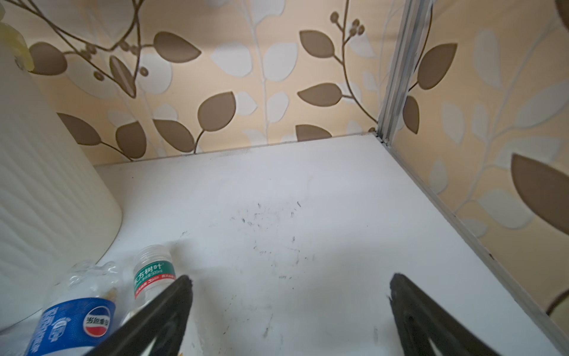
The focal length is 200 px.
> Ignoring the half of the frame that the bottle @ (76, 320) is in, which half remains to look at, left or right?
right
> Rotating the image by a full turn, which half holds the bottle @ (76, 320), left or right?
left
> Drag the white ribbed bin @ (60, 210) horizontally toward the nearest side edge of the frame. Which of its sides is at the back, left or right?
right
> Would turning the camera left reduce the error in centring the white ribbed bin @ (60, 210)?
yes
